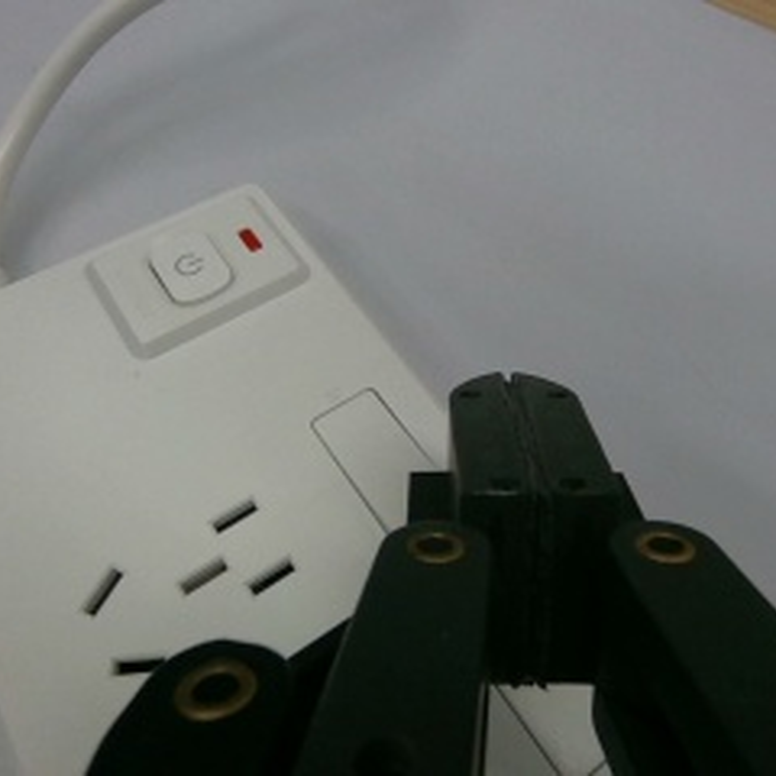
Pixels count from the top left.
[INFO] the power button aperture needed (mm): 12
